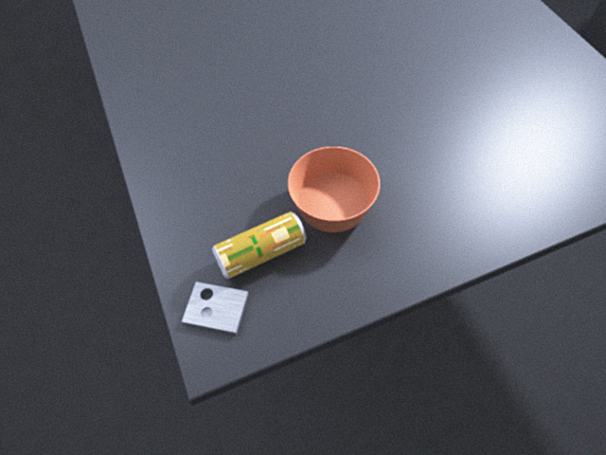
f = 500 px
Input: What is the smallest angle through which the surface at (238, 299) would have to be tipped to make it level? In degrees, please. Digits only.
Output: 0
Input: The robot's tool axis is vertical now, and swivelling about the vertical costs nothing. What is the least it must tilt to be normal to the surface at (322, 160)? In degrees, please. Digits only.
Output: 76
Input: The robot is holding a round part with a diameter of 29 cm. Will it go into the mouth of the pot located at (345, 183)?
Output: Nope.
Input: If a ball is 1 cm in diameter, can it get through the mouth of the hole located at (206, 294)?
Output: Yep.
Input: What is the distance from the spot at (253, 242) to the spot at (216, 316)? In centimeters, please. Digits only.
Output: 12
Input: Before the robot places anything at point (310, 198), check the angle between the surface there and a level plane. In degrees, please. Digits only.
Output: 0
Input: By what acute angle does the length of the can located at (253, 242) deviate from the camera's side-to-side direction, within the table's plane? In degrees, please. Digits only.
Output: 27
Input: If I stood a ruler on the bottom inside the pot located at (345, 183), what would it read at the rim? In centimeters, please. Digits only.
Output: 5
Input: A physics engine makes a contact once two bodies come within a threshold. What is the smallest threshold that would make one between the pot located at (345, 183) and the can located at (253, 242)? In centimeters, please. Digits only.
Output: 1
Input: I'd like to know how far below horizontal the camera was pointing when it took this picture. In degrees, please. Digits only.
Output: 59
